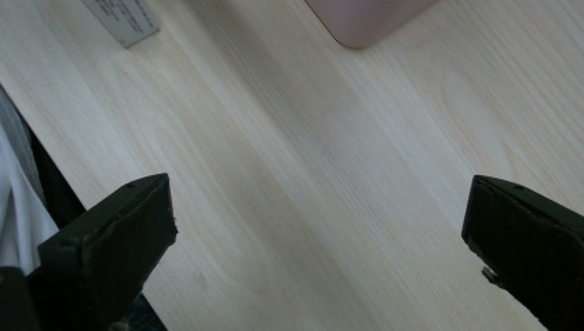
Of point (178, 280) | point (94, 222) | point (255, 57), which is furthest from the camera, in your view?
point (255, 57)

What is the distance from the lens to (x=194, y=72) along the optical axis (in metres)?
0.202

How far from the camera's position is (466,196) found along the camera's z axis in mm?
209

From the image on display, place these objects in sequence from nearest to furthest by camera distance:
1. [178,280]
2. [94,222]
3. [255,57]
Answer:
1. [94,222]
2. [178,280]
3. [255,57]

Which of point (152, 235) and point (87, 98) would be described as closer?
point (152, 235)

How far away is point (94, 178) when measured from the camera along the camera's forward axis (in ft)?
0.615

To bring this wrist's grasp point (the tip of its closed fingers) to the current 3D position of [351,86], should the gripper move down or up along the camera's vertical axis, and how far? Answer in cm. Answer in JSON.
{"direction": "up", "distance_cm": 6.2}

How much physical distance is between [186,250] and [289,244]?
65 mm

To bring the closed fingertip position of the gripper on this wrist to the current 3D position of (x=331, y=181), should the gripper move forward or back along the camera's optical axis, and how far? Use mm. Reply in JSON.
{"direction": "forward", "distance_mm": 89}

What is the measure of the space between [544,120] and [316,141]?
17.3 centimetres

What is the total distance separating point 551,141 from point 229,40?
9.66 inches

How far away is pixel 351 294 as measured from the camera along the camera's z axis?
194 millimetres

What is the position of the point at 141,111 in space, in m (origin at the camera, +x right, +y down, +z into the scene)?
(-0.098, -0.035, 0.195)

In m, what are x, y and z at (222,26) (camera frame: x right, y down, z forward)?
(-0.048, -0.096, 0.207)

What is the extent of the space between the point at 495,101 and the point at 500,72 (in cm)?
2.4

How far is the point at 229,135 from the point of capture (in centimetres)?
19.9

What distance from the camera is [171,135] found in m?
0.195

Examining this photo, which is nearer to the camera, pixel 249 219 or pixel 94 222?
pixel 94 222

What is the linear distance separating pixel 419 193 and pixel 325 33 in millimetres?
131

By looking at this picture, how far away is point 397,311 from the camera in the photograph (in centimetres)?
19.5

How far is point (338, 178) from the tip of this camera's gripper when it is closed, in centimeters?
9.3

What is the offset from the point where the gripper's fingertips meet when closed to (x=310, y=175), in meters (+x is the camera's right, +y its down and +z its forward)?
(0.004, 0.001, 0.088)

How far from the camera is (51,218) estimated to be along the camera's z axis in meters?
0.232

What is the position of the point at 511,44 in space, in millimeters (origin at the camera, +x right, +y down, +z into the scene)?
(168, -91, 226)

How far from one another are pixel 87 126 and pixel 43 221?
10.0 cm

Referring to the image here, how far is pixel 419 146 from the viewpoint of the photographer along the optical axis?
0.689 ft
